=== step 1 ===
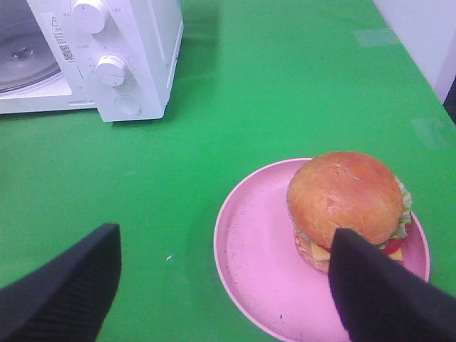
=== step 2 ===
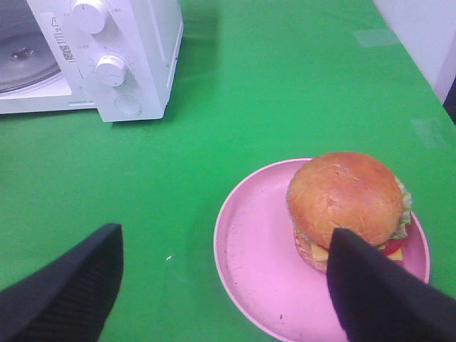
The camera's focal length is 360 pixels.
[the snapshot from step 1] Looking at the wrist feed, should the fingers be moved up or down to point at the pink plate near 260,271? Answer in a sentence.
Aiming the end effector at the pink plate near 260,271 requires, in the camera image, a move down.
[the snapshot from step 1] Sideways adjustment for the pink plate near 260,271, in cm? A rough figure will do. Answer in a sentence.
The TCP must translate sideways to align with the pink plate near 260,271, by 4 cm to the right.
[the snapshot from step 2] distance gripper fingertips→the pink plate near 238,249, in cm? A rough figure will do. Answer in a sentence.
Measured from the fingertips, the pink plate near 238,249 is 26 cm away.
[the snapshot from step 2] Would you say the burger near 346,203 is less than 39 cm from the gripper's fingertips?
yes
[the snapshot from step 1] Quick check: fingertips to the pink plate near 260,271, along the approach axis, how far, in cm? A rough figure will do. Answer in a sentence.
Only counting the approach direction, the pink plate near 260,271 is forward of the fingertip plane by 19 cm.
